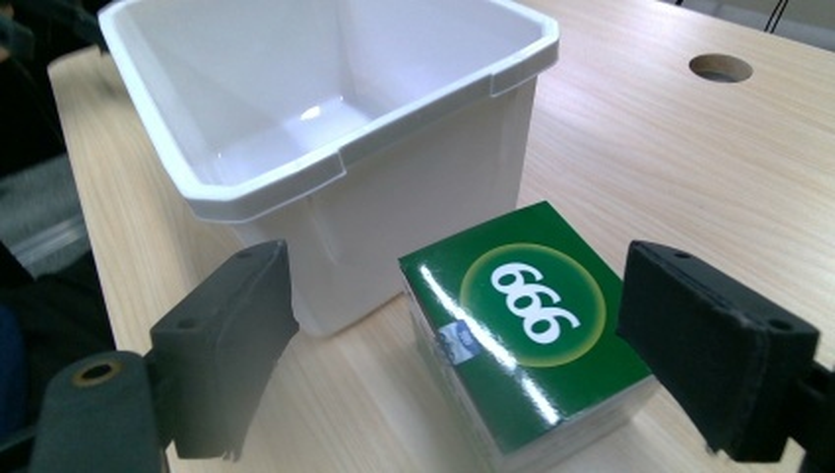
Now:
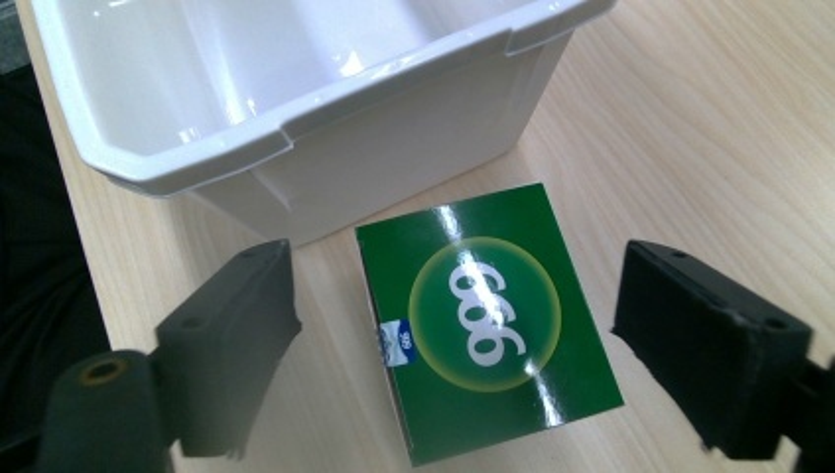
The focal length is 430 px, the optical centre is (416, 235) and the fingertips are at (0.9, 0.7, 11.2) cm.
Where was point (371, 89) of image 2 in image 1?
[402, 121]
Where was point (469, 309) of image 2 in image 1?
[517, 299]
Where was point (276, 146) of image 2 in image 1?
[333, 171]
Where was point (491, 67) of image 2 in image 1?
[482, 113]
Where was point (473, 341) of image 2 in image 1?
[529, 325]
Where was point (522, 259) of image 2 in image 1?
[552, 255]
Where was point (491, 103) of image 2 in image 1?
[487, 155]
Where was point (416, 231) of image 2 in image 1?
[453, 249]
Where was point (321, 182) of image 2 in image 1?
[361, 234]
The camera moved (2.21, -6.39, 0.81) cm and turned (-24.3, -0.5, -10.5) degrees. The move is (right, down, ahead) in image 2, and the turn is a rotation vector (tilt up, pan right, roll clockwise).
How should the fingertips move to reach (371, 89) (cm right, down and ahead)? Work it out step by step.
In image 1: (402, 121)
Lens distortion: small
With the camera's turn undone = (402, 121) rotated by (24.3, 0.5, 10.5) degrees = (449, -114)
Parallax in y = -114 − 89 = -203 px
Pixels from centre = -114 − 235 = -349 px
Depth = (focal length × move down − pixels from centre × move ahead) / parallax = (430 × (-6.39) − (-349) × 0.81) / (-203) = (-2747.7 − (-282.69)) / (-203) = -2465.01 / (-203) = 12.1 cm
Right of the camera = (x − centre x) × depth / focal length = (371 − 416) × 12.1 / 430 = -1.3 cm
Down from the camera = (y − centre y) × depth / focal length = (89 − 235) × 12.1 / 430 = -4.1 cm
From the fingertips = (right, down, depth) − fingertips = (-1.3, -4.1, 12.1) − (0.9, 0.7, 11.2) = (-2.2, -4.8, 0.9) cm
Is that point where the fingertips would close? no
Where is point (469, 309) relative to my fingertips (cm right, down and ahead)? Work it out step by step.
In image 1: (517, 299)
Lens distortion: small
With the camera's turn undone = (517, 299) rotated by (24.3, 0.5, 10.5) degrees = (526, 133)
Parallax in y = 133 − 309 = -176 px
Pixels from centre = 133 − 235 = -102 px
Depth = (focal length × move down − pixels from centre × move ahead) / parallax = (430 × (-6.39) − (-102) × 0.81) / (-176) = (-2747.7 − (-82.62)) / (-176) = -2665.08 / (-176) = 15.1 cm
Right of the camera = (x − centre x) × depth / focal length = (469 − 416) × 15.1 / 430 = 1.9 cm
Down from the camera = (y − centre y) × depth / focal length = (309 − 235) × 15.1 / 430 = 2.6 cm
From the fingertips = (right, down, depth) − fingertips = (1.9, 2.6, 15.1) − (0.9, 0.7, 11.2) = (1.0, 1.9, 3.9) cm
Is that point where the fingertips would close? no
